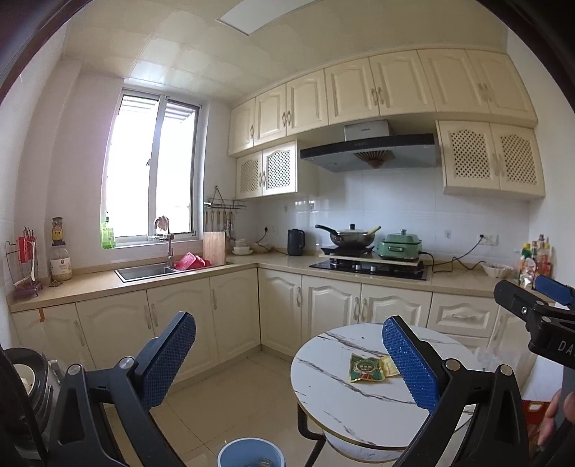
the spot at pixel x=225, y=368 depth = 1.5 metres
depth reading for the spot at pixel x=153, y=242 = 1.7 metres
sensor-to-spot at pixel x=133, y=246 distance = 1.5 metres
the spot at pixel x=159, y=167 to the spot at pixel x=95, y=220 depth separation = 0.5 metres
